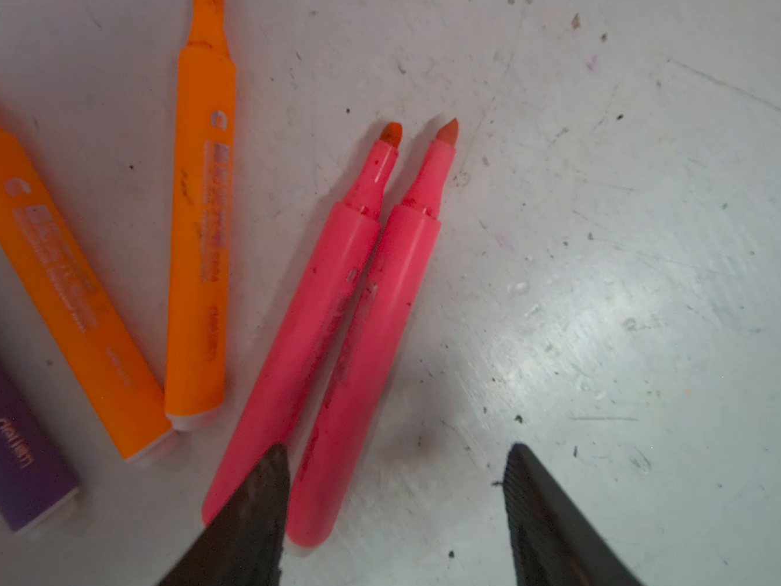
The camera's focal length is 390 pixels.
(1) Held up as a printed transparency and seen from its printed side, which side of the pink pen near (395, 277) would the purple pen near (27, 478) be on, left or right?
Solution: left
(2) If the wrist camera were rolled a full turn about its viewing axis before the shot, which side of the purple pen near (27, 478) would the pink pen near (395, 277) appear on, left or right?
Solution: right
